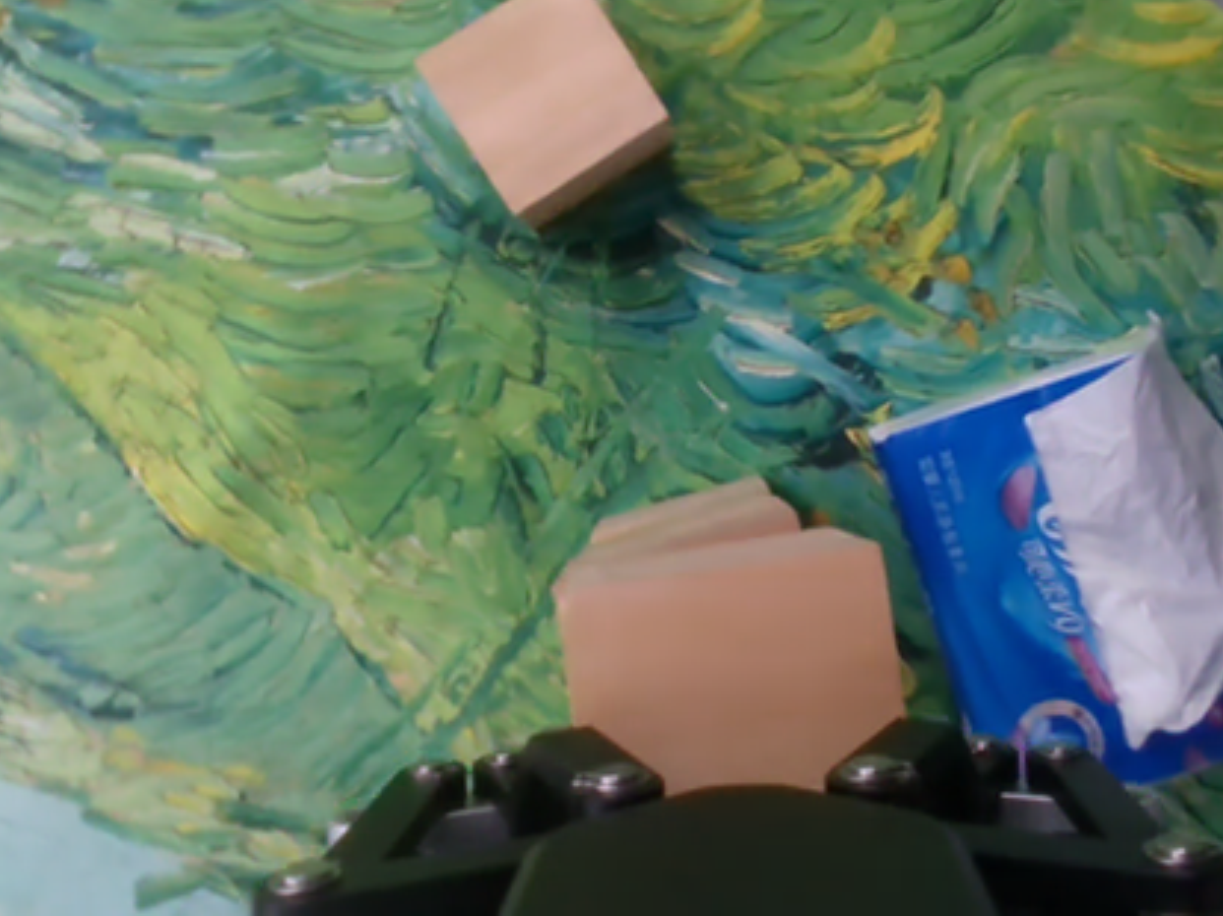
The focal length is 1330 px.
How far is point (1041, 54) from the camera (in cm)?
50.0
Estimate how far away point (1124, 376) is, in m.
0.446
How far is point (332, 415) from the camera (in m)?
0.479
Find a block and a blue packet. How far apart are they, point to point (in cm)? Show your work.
Block: pixel (533, 75), depth ≈ 43.1 cm
Blue packet: pixel (967, 477), depth ≈ 44.9 cm
Difference across the image ≈ 19.4 cm
Depth difference = 44.9 − 43.1 = 1.8 cm
Straight-line distance = √(difference across the image² + depth difference²) = √(19.4² + 1.8²) = 19.5 cm
